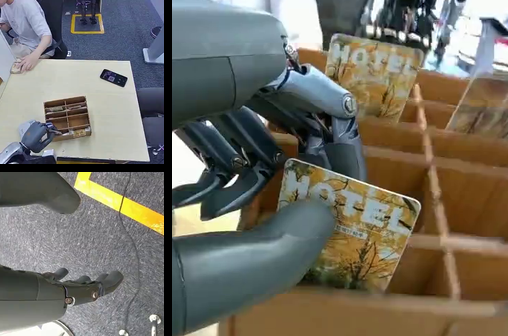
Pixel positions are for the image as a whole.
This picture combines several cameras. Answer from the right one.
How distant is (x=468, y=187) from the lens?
198mm

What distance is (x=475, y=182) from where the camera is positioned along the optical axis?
0.196 m

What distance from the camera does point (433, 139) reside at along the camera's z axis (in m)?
0.209

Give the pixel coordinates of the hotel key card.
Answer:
[350, 225]

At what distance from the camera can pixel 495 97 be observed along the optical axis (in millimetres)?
194

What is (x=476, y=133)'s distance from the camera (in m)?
0.212

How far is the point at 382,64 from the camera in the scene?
0.197 meters

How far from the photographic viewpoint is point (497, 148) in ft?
0.687

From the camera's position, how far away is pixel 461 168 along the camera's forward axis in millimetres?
194
